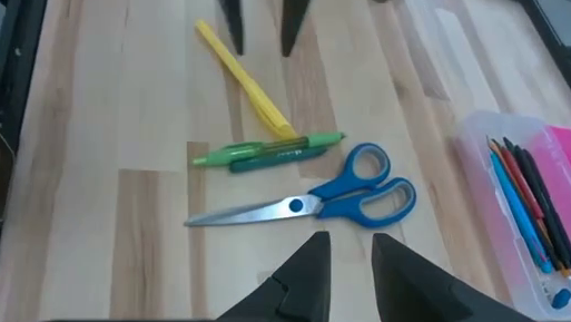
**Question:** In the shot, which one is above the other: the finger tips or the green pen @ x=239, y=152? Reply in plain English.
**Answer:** In the shot, the green pen @ x=239, y=152 is above the finger tips.

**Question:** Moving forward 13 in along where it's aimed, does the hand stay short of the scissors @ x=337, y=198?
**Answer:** No.

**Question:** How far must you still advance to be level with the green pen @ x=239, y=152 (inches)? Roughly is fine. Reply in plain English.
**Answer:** Measured along the approach axis, the fingertips are short of the green pen @ x=239, y=152 by 7 in.

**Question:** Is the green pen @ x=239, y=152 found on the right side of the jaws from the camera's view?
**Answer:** No.

